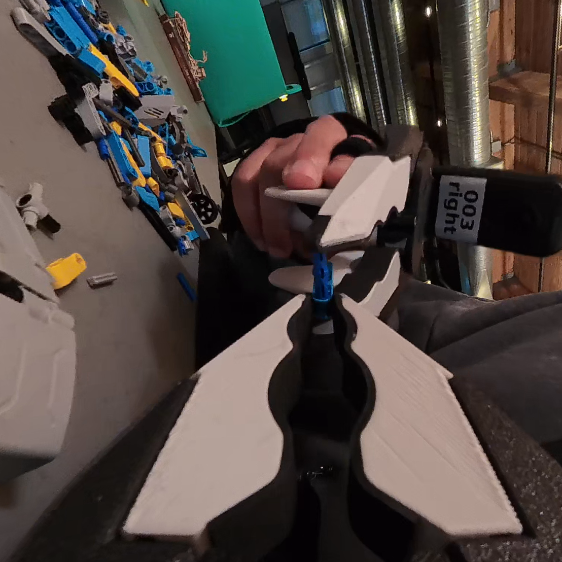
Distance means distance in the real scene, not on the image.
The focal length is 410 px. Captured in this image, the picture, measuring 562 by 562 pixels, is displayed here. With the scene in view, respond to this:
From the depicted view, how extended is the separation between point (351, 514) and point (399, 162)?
152mm

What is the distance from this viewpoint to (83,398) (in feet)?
0.517

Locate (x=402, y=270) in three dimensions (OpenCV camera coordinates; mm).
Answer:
(73, -5, 236)

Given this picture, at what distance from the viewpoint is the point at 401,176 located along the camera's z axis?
192mm

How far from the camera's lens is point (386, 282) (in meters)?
0.197

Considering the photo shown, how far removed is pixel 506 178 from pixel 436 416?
0.197m

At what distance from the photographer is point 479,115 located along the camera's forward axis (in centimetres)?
365.5

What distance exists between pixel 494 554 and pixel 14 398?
0.098 meters

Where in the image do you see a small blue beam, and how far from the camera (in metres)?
[321,278], 0.138 metres

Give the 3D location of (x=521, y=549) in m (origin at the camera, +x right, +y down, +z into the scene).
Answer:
(0.036, 0.040, 0.052)

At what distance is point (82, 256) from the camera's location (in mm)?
208

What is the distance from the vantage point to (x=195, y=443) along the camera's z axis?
0.077 m

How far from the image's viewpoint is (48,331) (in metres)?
0.108

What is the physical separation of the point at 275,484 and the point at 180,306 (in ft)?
0.834

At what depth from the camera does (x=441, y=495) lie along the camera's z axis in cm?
6.1
